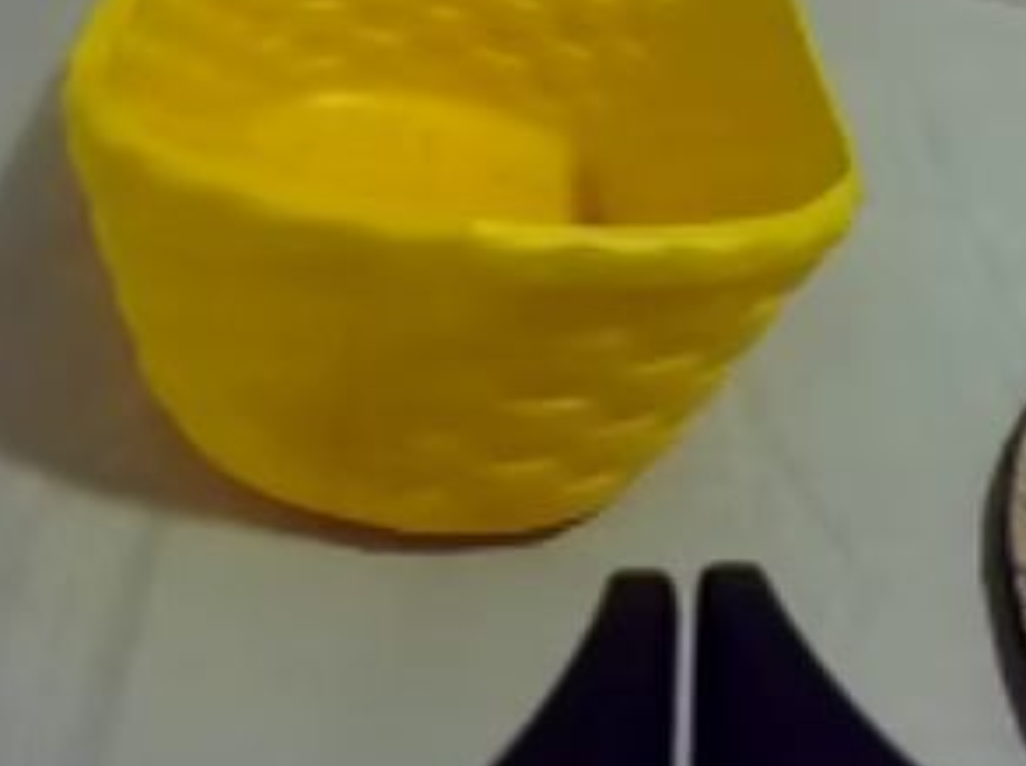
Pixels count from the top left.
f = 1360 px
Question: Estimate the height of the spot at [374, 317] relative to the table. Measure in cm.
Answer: 8.8 cm

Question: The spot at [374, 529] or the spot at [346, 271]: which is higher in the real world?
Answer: The spot at [346, 271]

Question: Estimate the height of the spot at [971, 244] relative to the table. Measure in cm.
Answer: 0.0 cm

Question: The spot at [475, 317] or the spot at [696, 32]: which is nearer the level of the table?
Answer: The spot at [696, 32]

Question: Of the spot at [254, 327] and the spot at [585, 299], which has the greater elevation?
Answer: The spot at [585, 299]

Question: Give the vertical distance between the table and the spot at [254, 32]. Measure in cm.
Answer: 3.6 cm

